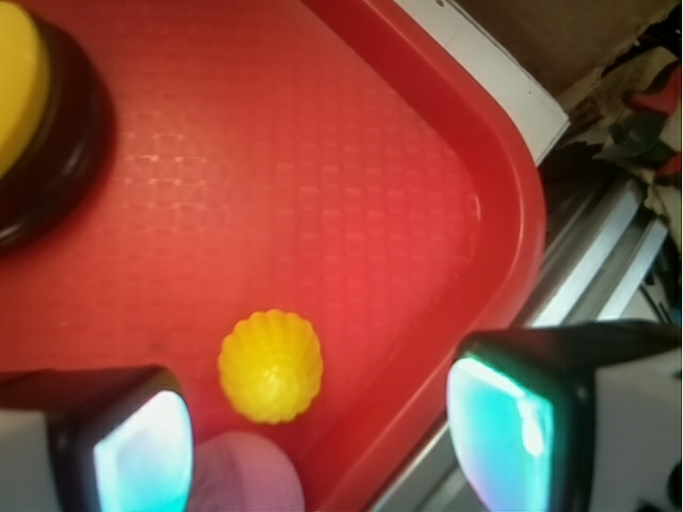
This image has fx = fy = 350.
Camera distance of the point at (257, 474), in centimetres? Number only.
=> 8.5
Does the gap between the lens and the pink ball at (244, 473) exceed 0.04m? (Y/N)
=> Y
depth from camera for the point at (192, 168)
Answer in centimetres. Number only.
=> 12.0
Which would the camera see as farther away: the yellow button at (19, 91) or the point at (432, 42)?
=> point at (432, 42)
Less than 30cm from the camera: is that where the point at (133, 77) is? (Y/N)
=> Y
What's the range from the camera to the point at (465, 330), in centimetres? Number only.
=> 11.5
